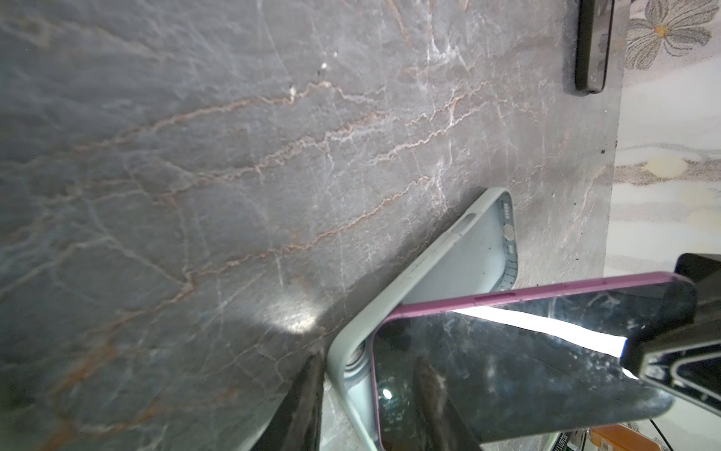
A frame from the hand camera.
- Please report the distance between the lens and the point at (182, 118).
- About 7cm
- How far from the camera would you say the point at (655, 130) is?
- About 43cm
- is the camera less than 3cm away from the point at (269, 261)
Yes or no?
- No
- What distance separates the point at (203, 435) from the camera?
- About 8cm
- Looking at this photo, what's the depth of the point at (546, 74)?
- About 21cm
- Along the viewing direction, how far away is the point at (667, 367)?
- About 11cm
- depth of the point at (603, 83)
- About 28cm
